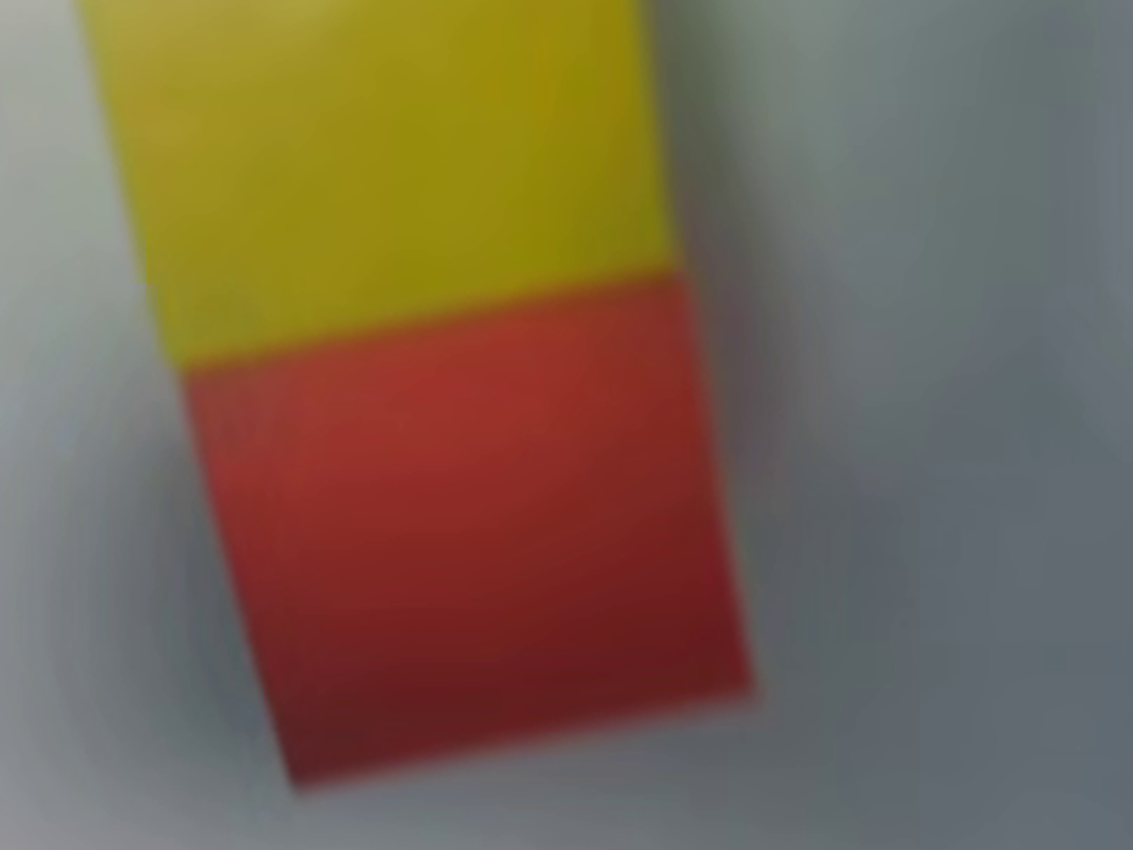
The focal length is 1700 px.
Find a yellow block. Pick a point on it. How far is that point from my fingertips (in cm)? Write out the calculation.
Where the fingertips would meet: pixel (545, 666), depth ≈ 12.0 cm
Yellow block: pixel (458, 152), depth ≈ 12.9 cm
Forward = object depth - fingertip depth = 12.9 - 12.0 = 0.9 cm
Right of the fingertips ≈ -0.6 cm
Down from the fingertips ≈ -3.7 cm
Total distance = √(forward² + right² + down²) = √(0.9² + (-0.6)² + (-3.7)²) = 3.9 cm
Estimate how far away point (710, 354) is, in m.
0.155
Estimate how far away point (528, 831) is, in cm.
16.7
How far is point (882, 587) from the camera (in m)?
0.161
